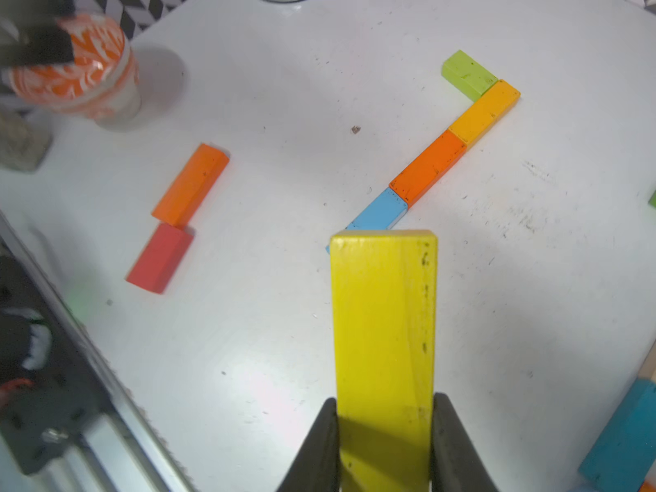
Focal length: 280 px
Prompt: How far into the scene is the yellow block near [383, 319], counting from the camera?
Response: 0.073 m from the camera.

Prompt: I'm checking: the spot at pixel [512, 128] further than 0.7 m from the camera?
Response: No

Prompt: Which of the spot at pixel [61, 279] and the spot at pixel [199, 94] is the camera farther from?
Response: That's the spot at pixel [199, 94].

